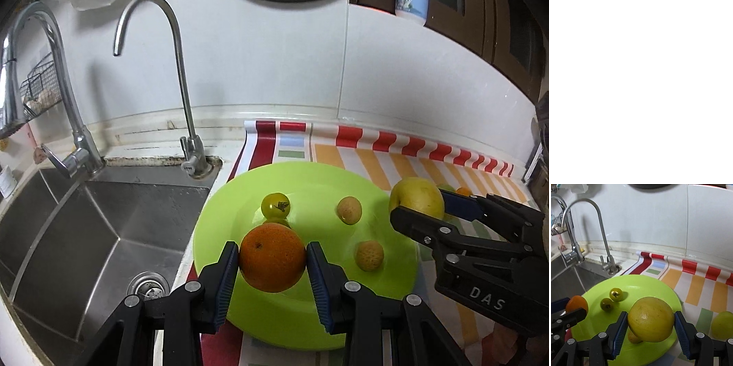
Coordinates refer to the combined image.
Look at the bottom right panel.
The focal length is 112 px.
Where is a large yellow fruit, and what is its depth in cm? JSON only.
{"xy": [649, 322], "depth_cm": 9.7}
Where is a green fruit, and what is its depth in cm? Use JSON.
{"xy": [724, 324], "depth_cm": 13.7}
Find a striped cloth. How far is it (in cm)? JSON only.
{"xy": [722, 289], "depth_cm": 24.8}
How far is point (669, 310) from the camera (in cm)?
10.9
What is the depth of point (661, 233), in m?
0.31
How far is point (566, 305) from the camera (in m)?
0.14
